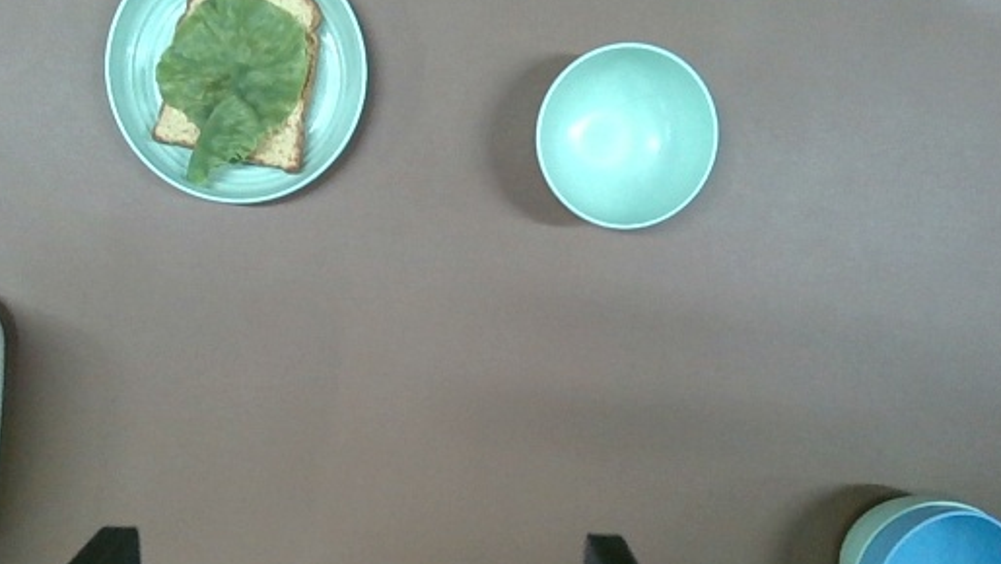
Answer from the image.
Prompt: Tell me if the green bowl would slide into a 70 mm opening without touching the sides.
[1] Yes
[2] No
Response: 2

